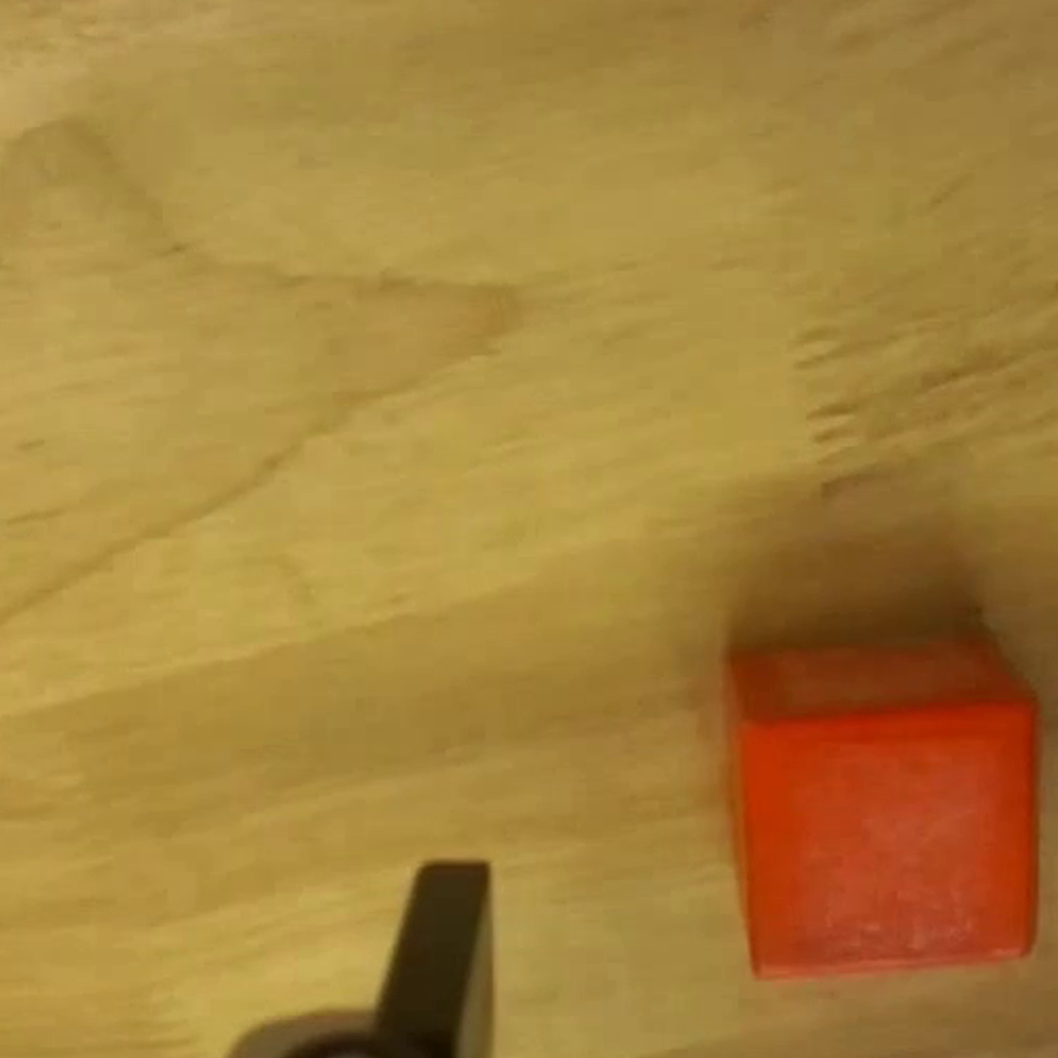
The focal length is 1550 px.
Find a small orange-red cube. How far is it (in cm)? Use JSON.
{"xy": [881, 731], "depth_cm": 18.6}
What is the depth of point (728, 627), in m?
0.215
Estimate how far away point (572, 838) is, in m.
0.227
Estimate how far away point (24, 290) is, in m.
0.199
